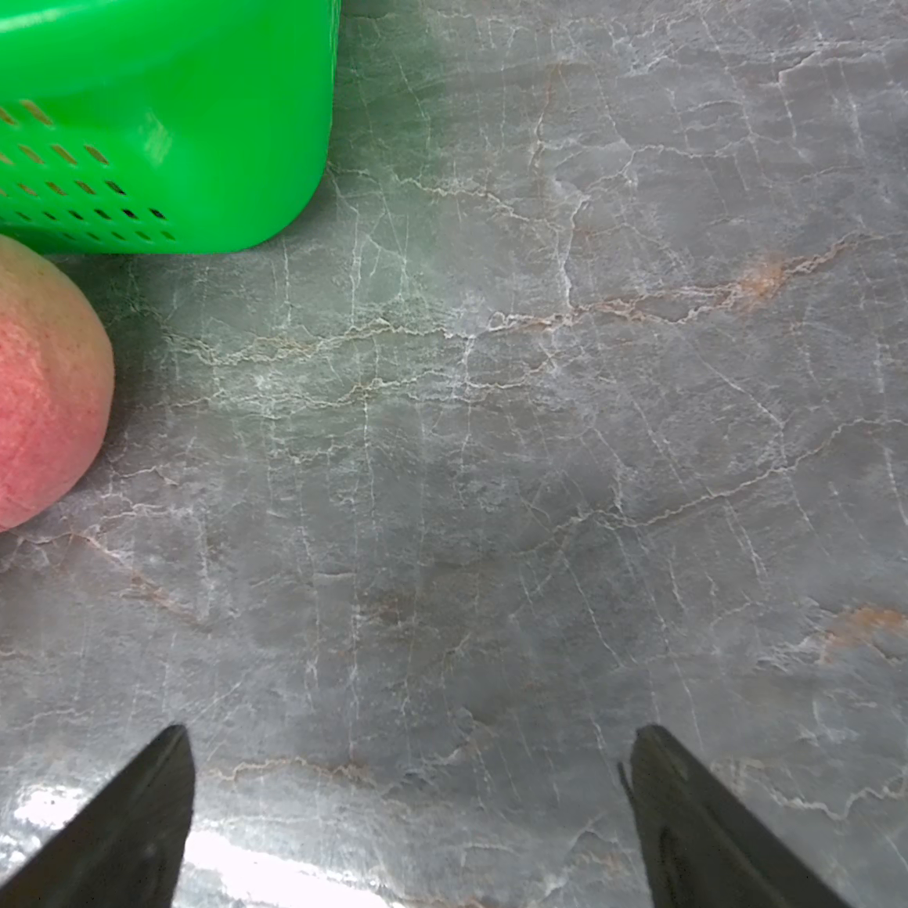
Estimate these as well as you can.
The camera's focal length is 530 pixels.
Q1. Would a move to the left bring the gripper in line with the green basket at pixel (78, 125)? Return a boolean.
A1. true

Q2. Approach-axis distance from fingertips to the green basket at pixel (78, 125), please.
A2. 70 mm

